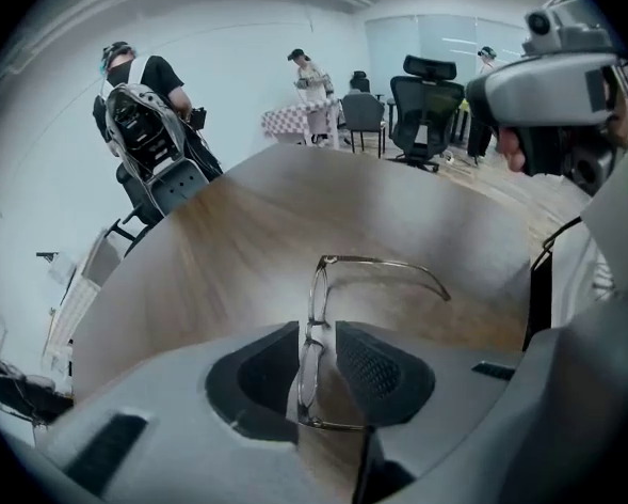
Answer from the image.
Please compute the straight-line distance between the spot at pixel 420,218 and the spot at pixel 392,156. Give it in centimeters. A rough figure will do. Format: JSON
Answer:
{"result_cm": 206}
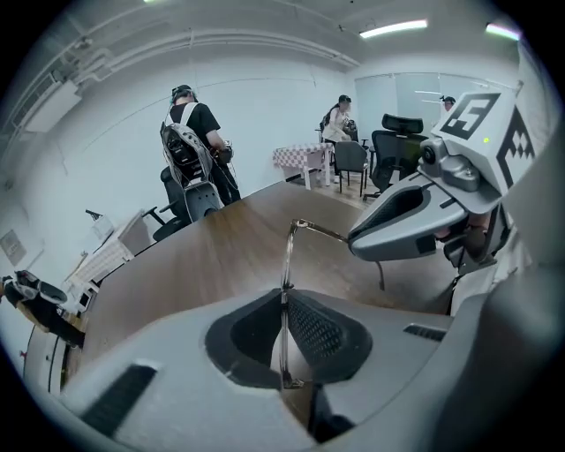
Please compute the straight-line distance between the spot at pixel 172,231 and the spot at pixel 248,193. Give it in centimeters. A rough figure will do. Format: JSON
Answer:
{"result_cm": 149}
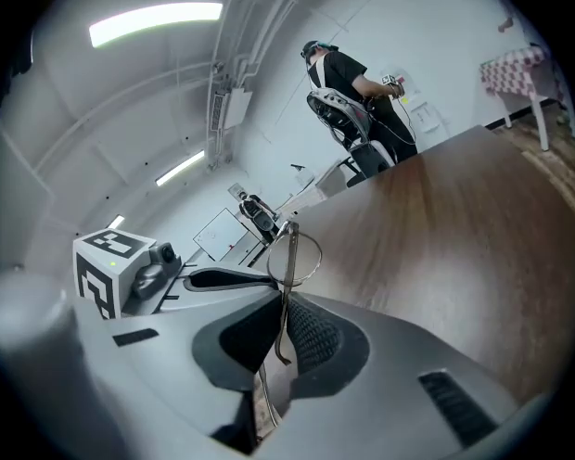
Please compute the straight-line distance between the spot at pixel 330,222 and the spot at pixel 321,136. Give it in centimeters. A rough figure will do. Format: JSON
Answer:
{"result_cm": 228}
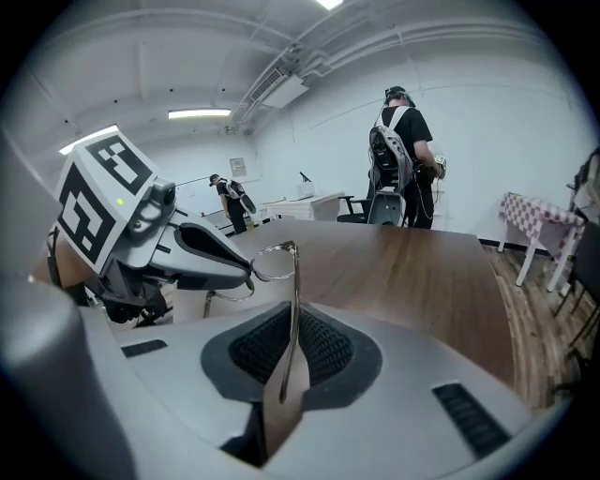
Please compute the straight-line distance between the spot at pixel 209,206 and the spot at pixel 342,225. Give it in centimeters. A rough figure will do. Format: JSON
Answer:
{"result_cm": 344}
